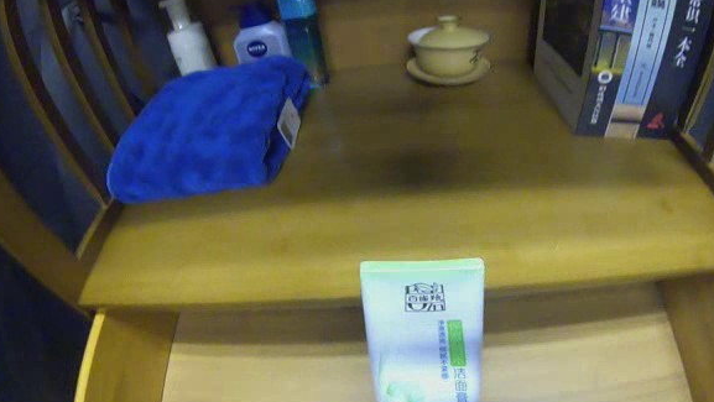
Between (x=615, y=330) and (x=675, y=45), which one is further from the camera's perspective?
(x=615, y=330)

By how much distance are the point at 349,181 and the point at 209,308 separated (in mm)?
156

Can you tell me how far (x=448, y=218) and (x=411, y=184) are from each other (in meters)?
0.05

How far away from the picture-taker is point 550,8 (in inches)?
14.09

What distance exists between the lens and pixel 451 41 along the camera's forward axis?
38.1cm

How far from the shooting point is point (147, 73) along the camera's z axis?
405 millimetres

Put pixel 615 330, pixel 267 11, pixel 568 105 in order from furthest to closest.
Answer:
pixel 267 11, pixel 568 105, pixel 615 330

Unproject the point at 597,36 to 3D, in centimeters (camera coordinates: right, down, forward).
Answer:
(17.9, -16.3, 26.0)

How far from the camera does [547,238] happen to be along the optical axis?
0.825 ft

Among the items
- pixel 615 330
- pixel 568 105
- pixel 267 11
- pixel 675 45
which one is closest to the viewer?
pixel 675 45

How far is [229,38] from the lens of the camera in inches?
18.90

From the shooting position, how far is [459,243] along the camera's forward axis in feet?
0.86

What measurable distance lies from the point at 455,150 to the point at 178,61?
0.36 metres

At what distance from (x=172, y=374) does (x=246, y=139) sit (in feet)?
0.90

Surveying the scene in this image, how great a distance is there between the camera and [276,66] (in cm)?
38.5

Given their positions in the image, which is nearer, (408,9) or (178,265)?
(178,265)

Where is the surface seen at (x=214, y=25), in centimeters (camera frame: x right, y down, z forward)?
(-19.4, -26.9, 46.2)

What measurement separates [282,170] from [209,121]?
3.38 inches

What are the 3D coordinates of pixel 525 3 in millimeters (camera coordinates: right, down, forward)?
(188, -295, 418)

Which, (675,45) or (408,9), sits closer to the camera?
(675,45)

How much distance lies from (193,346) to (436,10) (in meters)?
0.51

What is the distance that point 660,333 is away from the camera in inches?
11.35

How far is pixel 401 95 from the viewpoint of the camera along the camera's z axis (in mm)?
435
